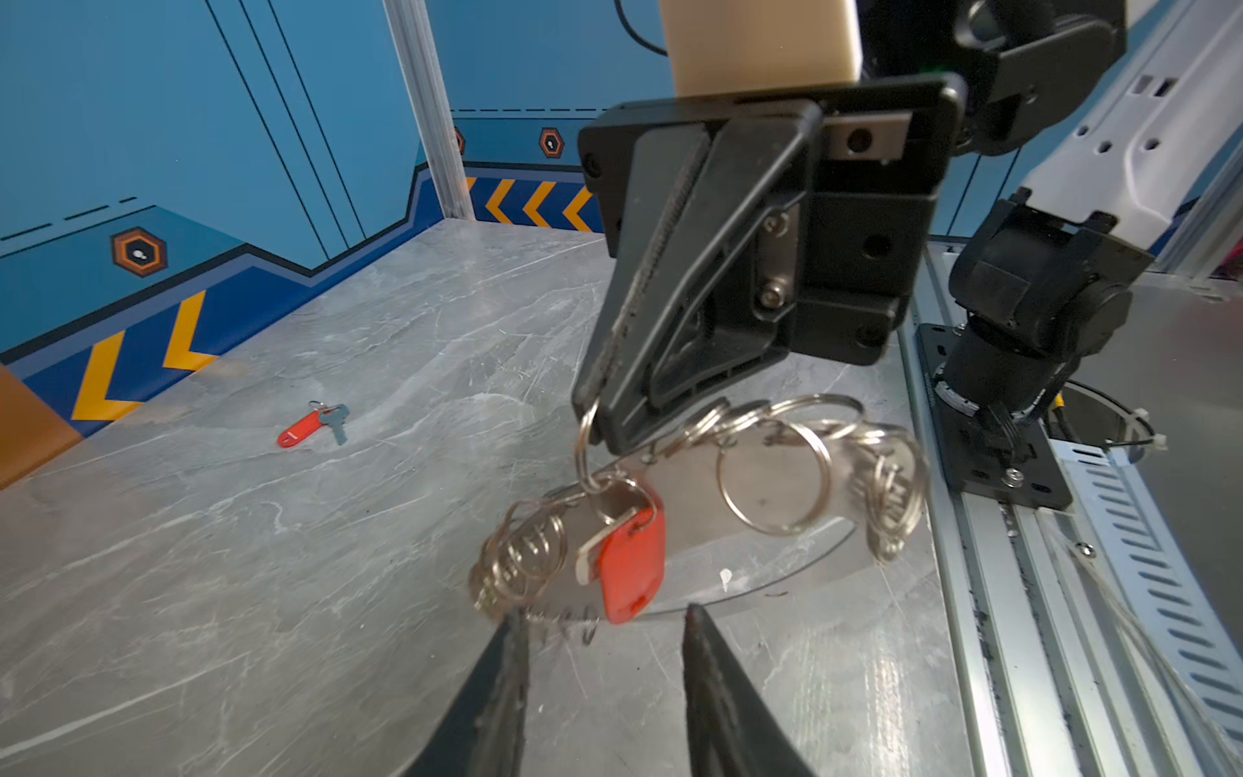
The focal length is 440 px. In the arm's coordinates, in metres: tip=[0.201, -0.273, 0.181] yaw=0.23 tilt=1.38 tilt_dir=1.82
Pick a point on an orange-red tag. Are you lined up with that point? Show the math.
Orange-red tag: at (630, 568)
Where the gripper would land, going straight down: below the picture
Offset right in the picture ≈ 0.007 m
Offset up in the picture ≈ 0.016 m
Picture right, in the arm's axes = (cos(yaw), sin(yaw)) = (cos(0.23), sin(0.23)) = (0.974, 0.228)
Picture up, in the arm's axes = (-sin(yaw), cos(yaw)) = (-0.228, 0.974)
Move = offset right × picture right + offset up × picture up = 0.007 × (0.974, 0.228) + 0.016 × (-0.228, 0.974) = (0.003, 0.017) m
Goal = tip + move = (0.201, -0.273) + (0.003, 0.017) = (0.204, -0.256) m
Length of the move = √(0.003² + 0.017²) = 0.017 m
Lined up (within 0.02 m)? 0.017 < 0.02, so yes
